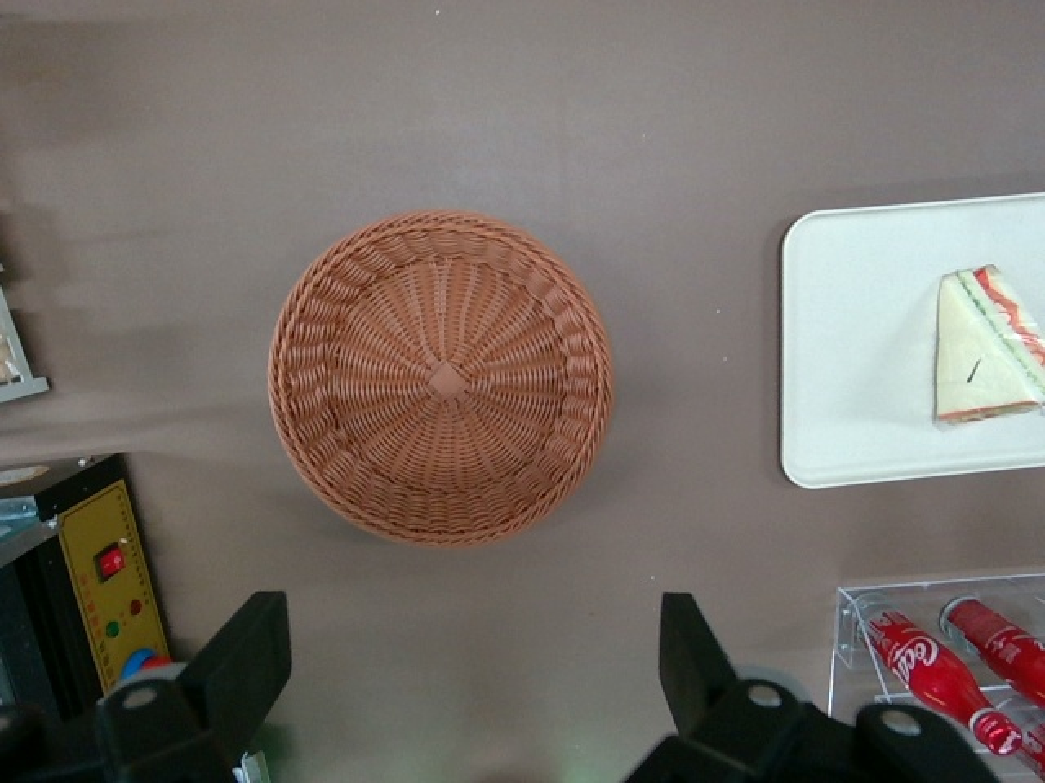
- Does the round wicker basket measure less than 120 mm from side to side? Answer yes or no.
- no
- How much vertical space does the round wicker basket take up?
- I'd say 57 mm.
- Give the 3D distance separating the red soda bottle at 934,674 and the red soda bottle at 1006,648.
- Somewhere around 112 mm.
